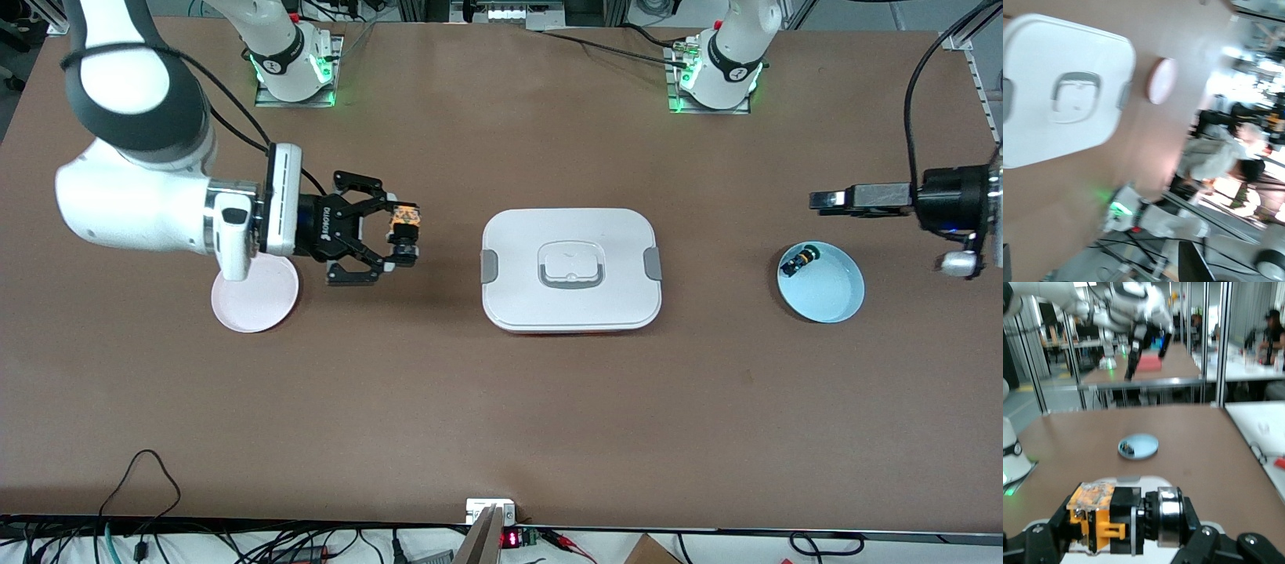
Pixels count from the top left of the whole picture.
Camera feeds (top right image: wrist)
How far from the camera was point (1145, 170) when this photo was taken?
143.5 cm

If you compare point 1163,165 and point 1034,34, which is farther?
point 1163,165

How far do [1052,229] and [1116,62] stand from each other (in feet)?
2.016

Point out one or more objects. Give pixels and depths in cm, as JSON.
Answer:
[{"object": "box", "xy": [1057, 100], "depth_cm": 43.9}]

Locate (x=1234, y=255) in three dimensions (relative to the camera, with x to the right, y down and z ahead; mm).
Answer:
(341, 436, 1120)

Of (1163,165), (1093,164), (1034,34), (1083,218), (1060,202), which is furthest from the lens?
(1163,165)

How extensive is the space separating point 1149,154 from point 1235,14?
0.923m

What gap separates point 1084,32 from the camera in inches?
17.04

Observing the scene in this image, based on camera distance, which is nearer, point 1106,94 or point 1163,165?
point 1106,94

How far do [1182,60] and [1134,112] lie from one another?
37.1 centimetres

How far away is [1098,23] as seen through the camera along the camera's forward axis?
0.691 meters

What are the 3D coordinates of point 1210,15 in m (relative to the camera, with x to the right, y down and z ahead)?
(0.299, -0.568, 1.316)

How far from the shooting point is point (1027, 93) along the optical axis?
37.7cm

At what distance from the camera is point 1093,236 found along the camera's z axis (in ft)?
3.967

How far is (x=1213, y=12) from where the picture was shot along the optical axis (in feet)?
4.392

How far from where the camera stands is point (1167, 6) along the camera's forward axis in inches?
37.44

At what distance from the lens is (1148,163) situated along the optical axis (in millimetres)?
1426

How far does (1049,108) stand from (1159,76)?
0.717 metres
